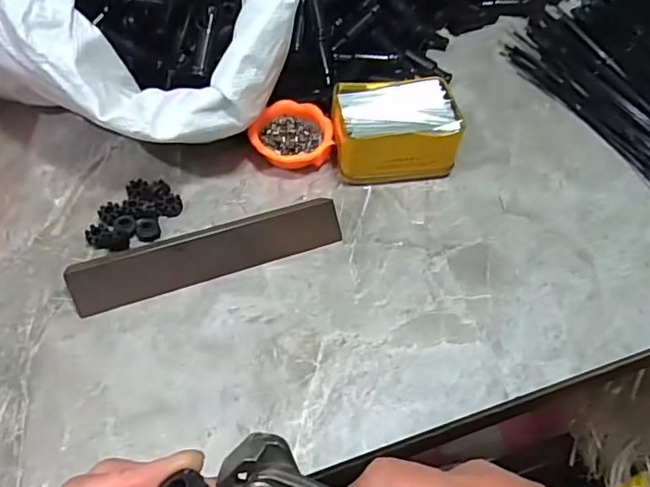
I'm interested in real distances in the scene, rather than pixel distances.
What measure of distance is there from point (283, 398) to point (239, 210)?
178mm

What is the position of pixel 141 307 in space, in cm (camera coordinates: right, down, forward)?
(-14.2, 5.0, 42.7)

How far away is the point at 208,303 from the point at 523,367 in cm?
24.9

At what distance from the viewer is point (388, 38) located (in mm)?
602

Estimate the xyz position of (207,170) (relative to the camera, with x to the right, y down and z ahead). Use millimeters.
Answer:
(-111, -69, 521)

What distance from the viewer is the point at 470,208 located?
0.511 m

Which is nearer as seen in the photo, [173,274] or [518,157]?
[173,274]

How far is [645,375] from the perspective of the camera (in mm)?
856

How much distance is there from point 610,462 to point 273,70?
3.106 ft

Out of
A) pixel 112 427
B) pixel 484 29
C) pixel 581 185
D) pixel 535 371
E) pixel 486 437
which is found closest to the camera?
pixel 112 427

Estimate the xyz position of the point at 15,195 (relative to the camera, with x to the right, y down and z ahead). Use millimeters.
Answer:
(-273, -42, 485)

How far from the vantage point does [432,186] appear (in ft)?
1.721

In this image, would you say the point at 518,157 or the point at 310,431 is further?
the point at 518,157

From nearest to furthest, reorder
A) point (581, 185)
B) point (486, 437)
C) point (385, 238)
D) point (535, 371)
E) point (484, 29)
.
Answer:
1. point (535, 371)
2. point (385, 238)
3. point (581, 185)
4. point (484, 29)
5. point (486, 437)

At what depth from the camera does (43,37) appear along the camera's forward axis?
417 mm

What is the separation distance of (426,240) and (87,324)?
0.934 ft

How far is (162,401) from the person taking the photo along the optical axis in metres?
0.386

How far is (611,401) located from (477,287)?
0.623m

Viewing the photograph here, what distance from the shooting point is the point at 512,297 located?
0.454 metres

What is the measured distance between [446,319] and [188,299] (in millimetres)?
206

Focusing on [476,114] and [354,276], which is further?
[476,114]

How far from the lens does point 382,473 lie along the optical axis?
214 mm

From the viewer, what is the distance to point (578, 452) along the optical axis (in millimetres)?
1023
